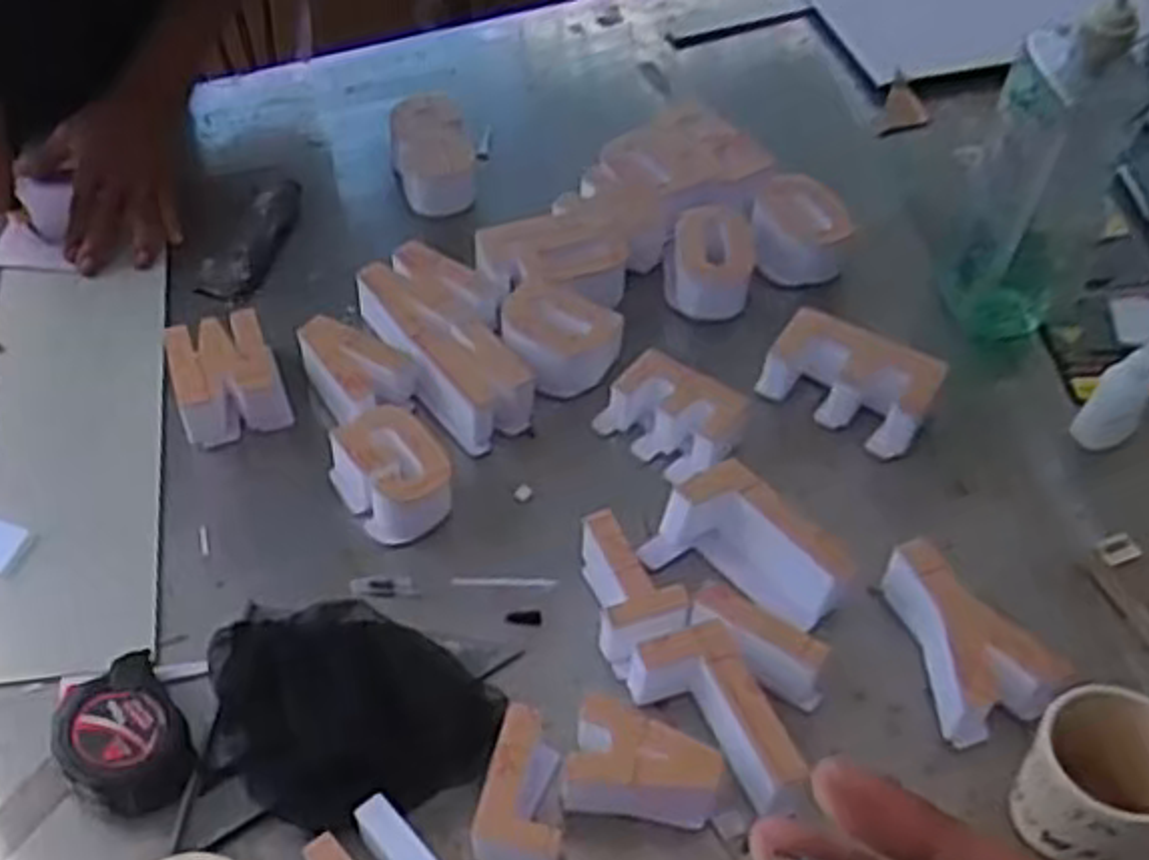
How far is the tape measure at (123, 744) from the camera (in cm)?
74.5
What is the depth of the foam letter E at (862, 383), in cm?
88.7
